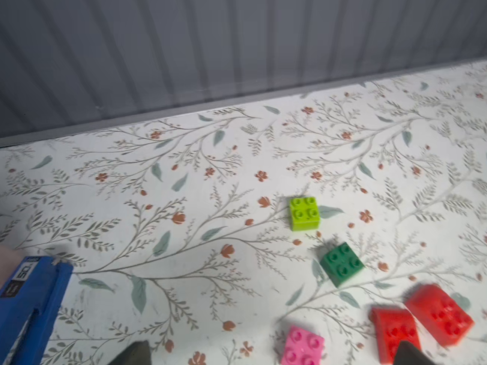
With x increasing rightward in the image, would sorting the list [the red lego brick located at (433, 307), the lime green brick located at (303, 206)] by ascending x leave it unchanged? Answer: No
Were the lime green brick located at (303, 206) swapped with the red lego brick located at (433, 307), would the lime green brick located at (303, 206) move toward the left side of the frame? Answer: No
